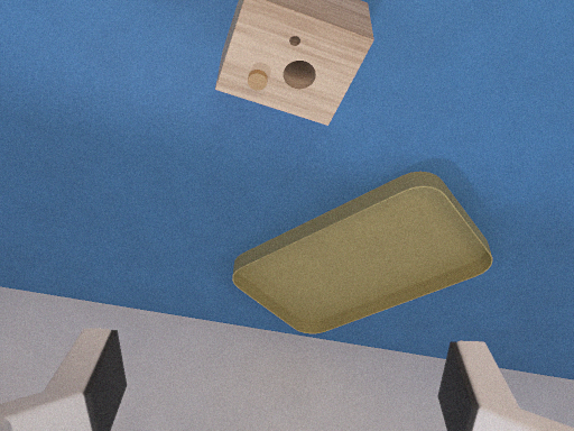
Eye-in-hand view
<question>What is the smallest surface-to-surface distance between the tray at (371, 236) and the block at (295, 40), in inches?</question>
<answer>about 5.9 inches</answer>
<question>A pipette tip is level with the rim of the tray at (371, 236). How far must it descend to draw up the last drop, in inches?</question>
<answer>about 0.9 inches</answer>
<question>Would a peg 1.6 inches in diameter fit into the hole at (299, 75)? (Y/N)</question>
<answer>N</answer>
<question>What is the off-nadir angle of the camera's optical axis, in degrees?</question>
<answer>about 47 deg</answer>
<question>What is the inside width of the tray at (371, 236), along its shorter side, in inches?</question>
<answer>about 7.6 inches</answer>
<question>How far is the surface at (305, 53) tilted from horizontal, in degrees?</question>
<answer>about 0 deg</answer>
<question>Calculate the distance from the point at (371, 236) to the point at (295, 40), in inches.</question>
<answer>about 12.7 inches</answer>
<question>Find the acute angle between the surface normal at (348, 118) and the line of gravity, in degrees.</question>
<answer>about 0 deg</answer>
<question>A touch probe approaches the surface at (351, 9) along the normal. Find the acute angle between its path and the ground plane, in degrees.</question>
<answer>about 0 deg</answer>
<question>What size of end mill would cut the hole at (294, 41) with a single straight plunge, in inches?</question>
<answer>about 0.3 inches</answer>
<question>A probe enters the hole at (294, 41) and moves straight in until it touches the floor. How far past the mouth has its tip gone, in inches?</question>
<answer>about 0.5 inches</answer>
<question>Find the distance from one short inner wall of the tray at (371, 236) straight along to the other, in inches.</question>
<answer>about 11.9 inches</answer>
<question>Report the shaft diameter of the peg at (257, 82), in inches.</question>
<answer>about 0.6 inches</answer>
